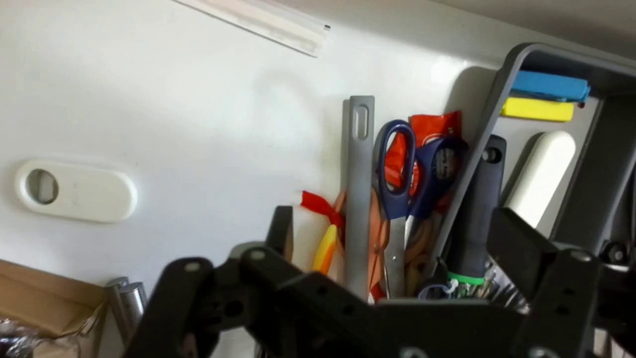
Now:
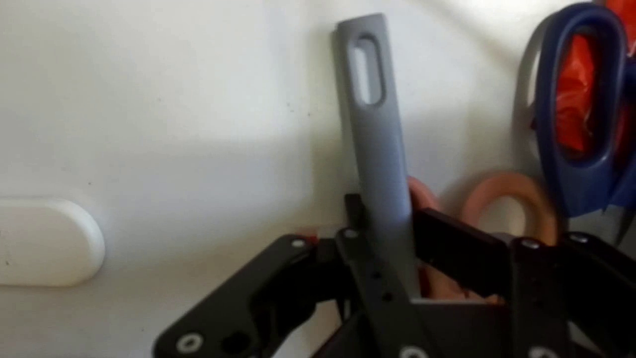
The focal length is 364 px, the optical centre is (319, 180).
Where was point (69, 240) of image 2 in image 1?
[118, 195]
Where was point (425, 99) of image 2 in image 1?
[329, 150]
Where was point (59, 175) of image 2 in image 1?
[121, 157]
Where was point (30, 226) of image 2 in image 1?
[96, 183]
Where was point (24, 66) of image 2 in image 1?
[117, 94]
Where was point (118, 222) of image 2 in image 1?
[150, 189]
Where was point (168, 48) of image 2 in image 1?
[201, 100]
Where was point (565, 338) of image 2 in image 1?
on the gripper
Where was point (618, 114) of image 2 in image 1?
[413, 172]
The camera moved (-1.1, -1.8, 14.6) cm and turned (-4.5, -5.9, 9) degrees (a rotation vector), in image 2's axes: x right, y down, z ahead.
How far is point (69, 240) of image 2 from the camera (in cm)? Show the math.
Match in image 1: (118, 195)
Lens distortion: small
With the camera's turn undone = (118, 195) rotated by (4.5, 5.9, -9) degrees = (167, 193)
Disparity in x = 167 - 69 = 98 px
Pixels from centre = 167 - 319 = -152 px
Depth = (focal length × move right - pixels from centre × move ahead) / disparity = (364 × (-1.1) - (-152) × 14.6) / 98 = (-400.4 - (-2219.2)) / 98 = 1818.8 / 98 = 18.6 cm
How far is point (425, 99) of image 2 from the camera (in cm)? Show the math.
Match in image 1: (329, 150)
Lens distortion: small
With the camera's turn undone = (329, 150) rotated by (4.5, 5.9, -9) degrees = (360, 117)
Disparity in x = 360 - 425 = -65 px
Pixels from centre = 360 - 319 = 41 px
Depth = (focal length × move right - pixels from centre × move ahead) / disparity = (364 × (-1.1) - 41 × 14.6) / (-65) = (-400.4 - 598.6) / (-65) = -999 / (-65) = 15.4 cm
